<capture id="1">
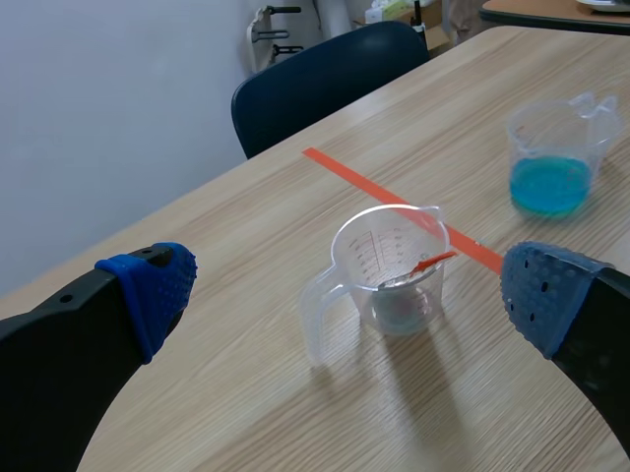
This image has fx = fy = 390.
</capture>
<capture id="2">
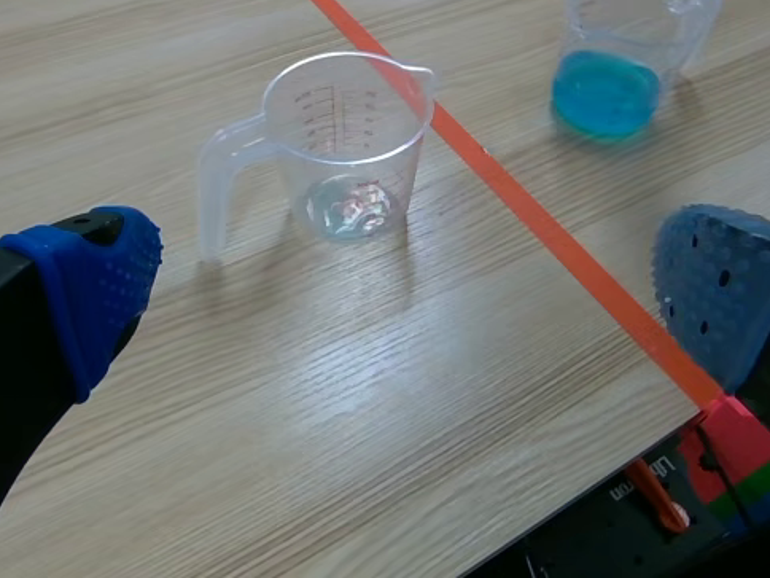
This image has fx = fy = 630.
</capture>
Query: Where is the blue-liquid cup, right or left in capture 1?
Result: right
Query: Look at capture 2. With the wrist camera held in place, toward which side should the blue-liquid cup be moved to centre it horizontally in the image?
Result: left
